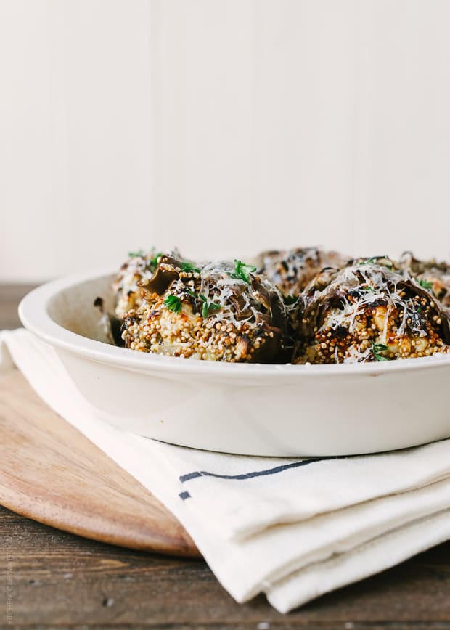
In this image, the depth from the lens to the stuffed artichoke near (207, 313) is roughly 58 cm.
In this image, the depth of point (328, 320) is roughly 59 cm.
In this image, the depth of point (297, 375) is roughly 52 cm.
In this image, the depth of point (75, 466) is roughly 59 cm.
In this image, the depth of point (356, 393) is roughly 53 cm.
